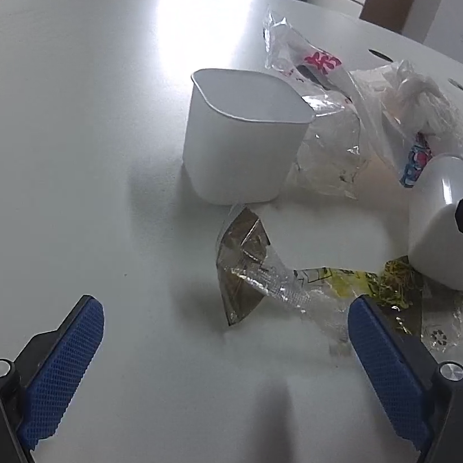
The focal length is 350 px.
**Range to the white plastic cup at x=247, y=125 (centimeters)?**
16 cm or so.

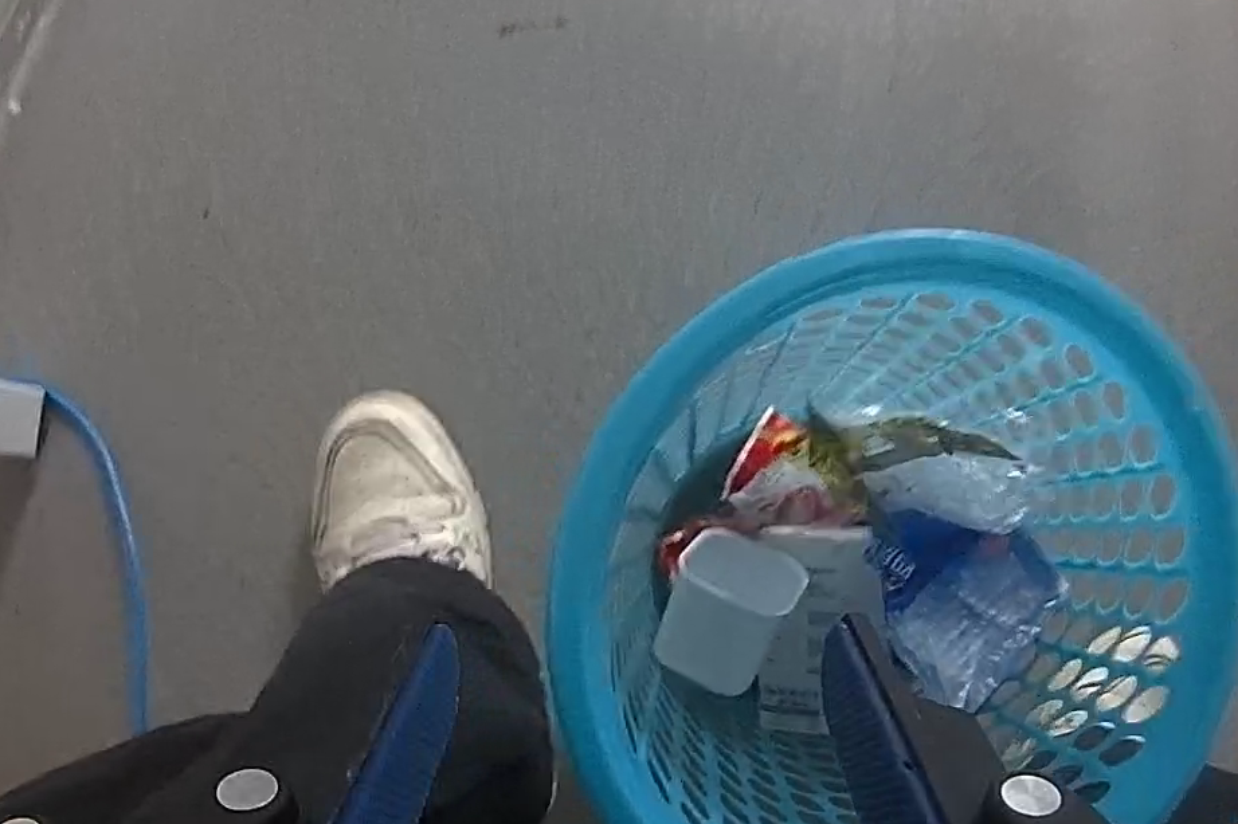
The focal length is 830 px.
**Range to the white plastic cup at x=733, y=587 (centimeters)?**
40 cm or so.

